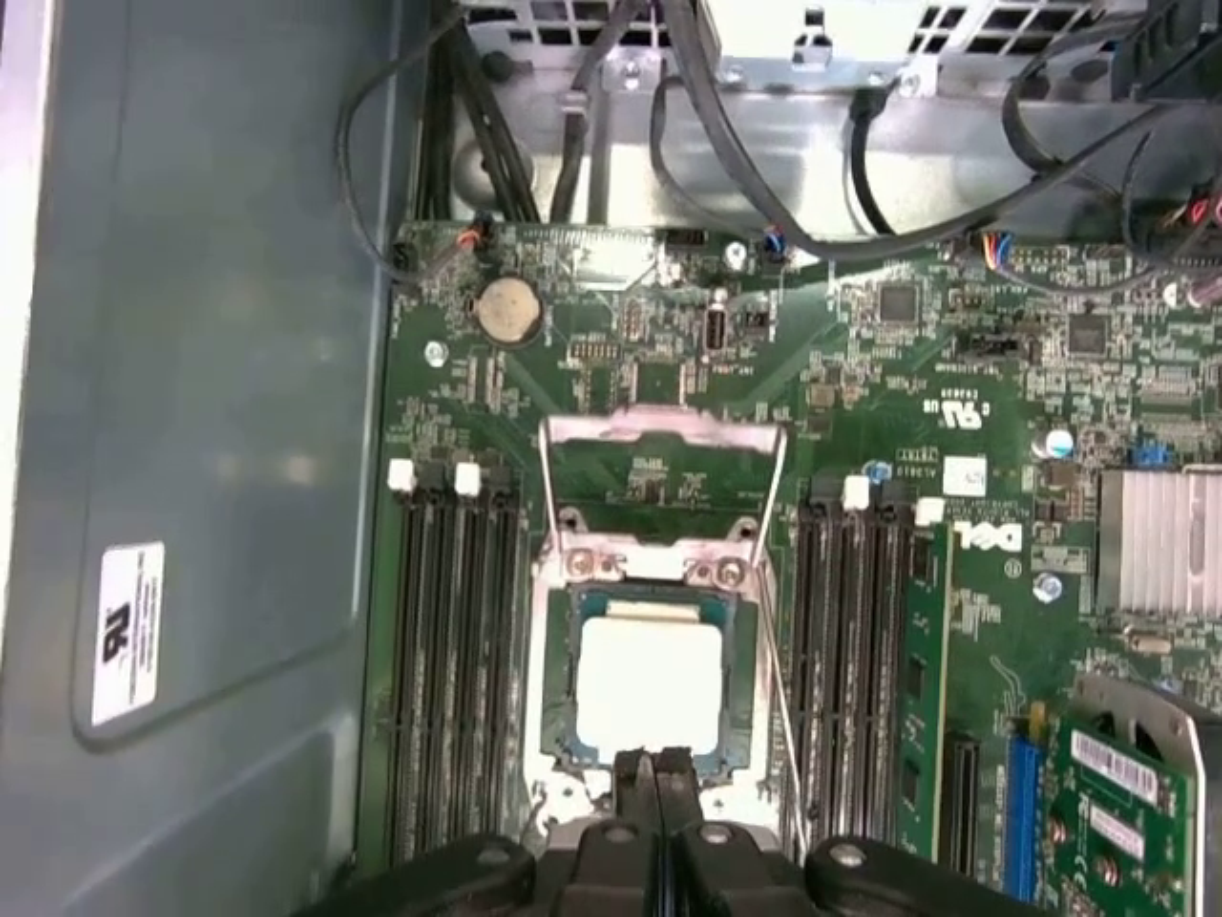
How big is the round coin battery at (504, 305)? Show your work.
True span ≈ 2.1 cm
Edges: (489, 284), (528, 336)
Apparent span = √((528 − 489)² + (336 − 284)²) = 65 px
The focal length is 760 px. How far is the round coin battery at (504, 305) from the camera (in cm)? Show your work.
Depth = focal length × true span ÷ apparent span = 760 × 2.1 ÷ 65 = 24.6 cm
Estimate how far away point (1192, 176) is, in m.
0.244
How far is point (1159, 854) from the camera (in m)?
0.167
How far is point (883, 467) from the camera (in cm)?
22.7
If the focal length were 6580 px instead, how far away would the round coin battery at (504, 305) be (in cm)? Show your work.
Depth = focal length × true span ÷ apparent span = 6580 × 2.1 ÷ 65 = 212.6 cm
